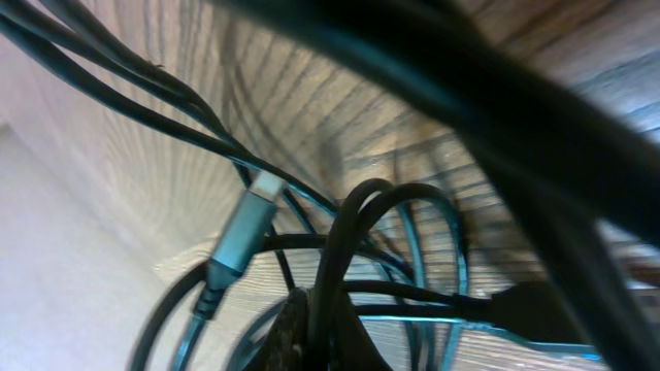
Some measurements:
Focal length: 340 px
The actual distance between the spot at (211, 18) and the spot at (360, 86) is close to 6.2cm.
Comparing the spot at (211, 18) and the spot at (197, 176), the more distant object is the spot at (197, 176).
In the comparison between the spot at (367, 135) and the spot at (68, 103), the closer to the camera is the spot at (367, 135).
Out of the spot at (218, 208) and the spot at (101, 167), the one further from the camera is the spot at (101, 167).
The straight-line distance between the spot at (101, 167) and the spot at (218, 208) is 22.5cm.
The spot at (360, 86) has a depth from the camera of 9.8cm.
